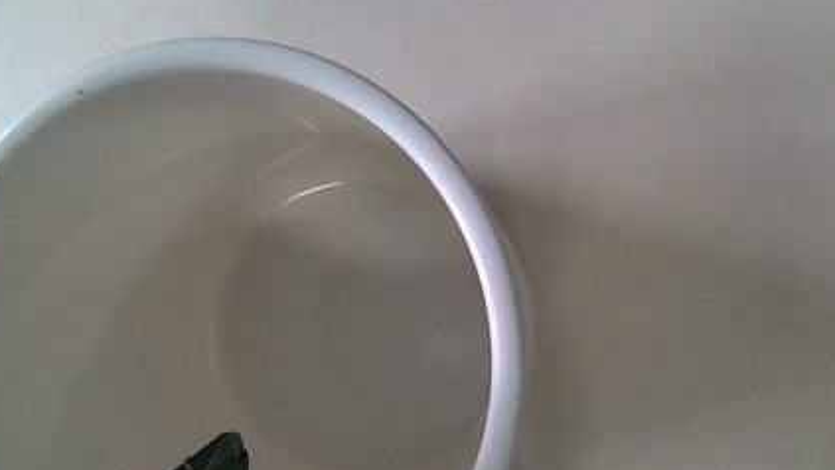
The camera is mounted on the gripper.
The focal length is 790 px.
Prompt: If a marble started at the mug and rolled straight toward the left edge of the photo, would it cross the photo's centre line?
Response: no

Prompt: If the photo were mistakenly rotated 180 degrees and then flipped top-to-bottom, which side of centre would the mug be on, right or left?
Response: right

